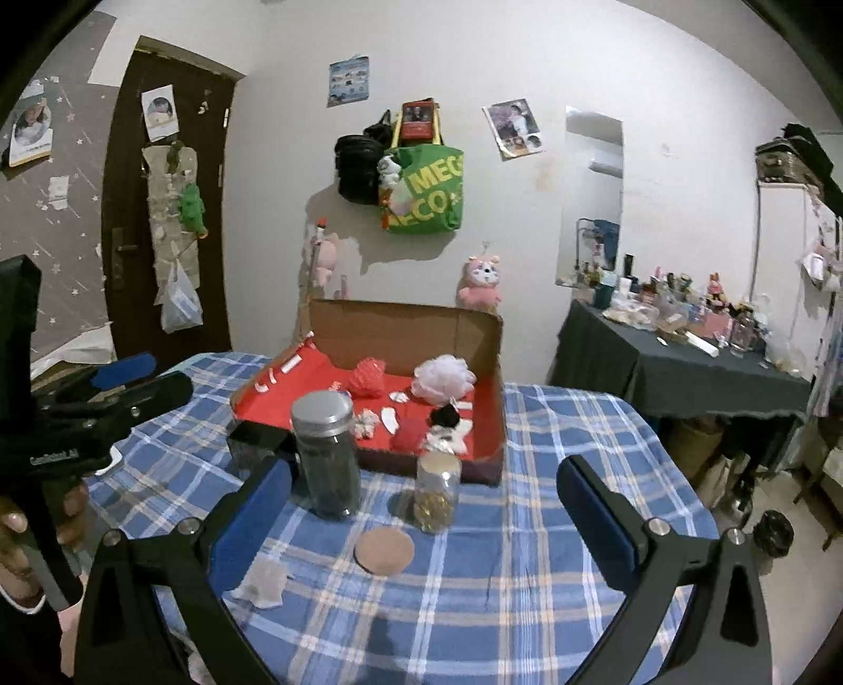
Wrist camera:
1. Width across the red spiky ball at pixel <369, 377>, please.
around 2.2 inches
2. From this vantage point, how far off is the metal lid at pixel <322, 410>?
around 10.5 inches
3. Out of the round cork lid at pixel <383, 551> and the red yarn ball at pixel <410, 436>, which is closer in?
the round cork lid
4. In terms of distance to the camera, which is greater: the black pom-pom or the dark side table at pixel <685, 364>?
the dark side table
